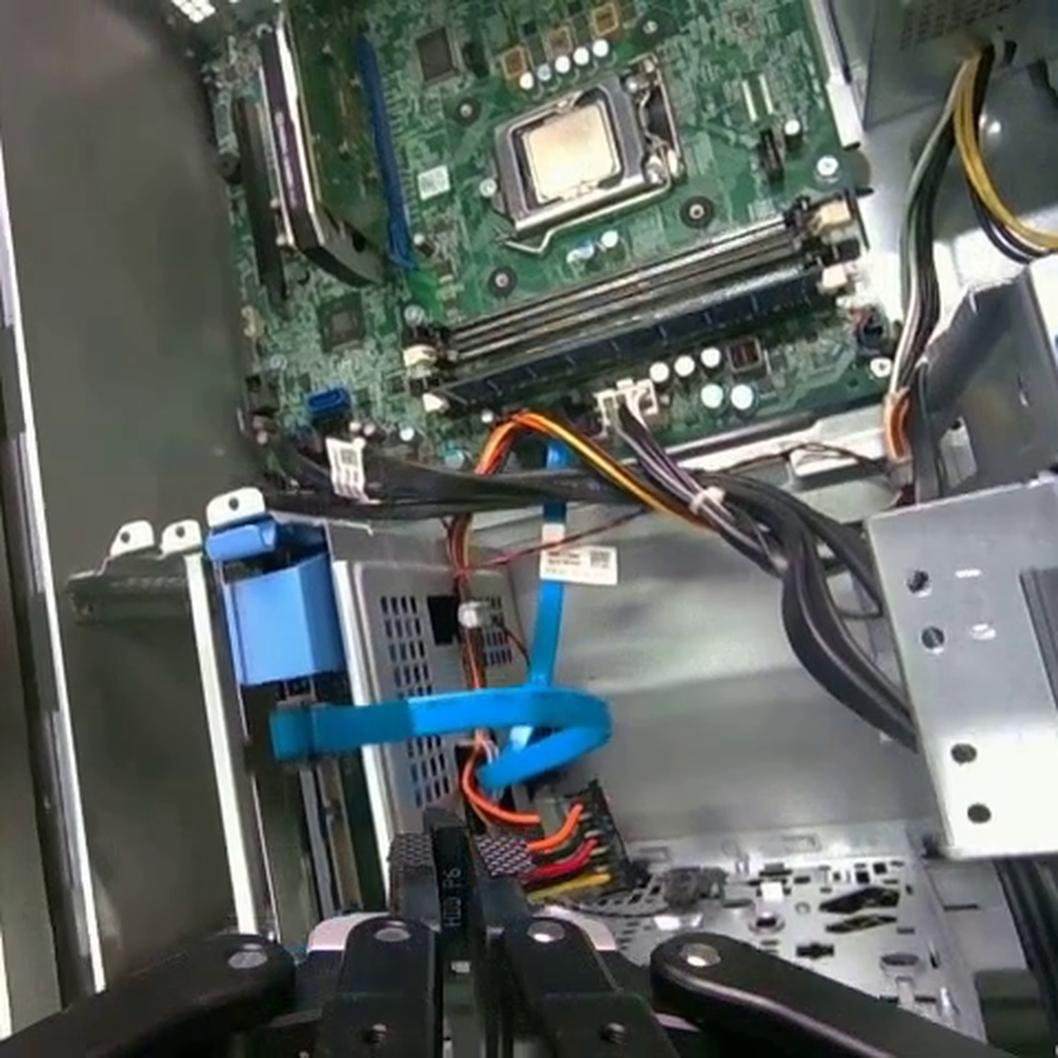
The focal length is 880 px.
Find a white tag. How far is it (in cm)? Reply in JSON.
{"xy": [567, 563], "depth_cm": 28.4}
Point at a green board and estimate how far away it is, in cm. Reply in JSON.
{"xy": [739, 60], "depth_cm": 31.1}
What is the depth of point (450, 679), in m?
0.269
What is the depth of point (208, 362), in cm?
36.1
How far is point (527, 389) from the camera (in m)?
0.325
